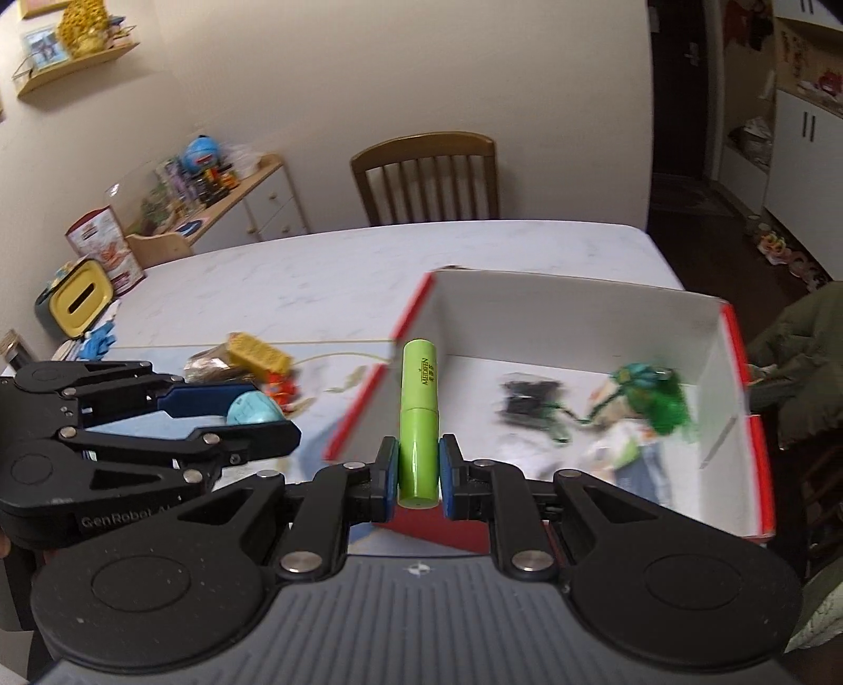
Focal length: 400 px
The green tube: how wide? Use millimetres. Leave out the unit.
14
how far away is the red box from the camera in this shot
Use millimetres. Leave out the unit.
234
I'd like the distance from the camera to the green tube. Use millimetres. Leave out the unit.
141
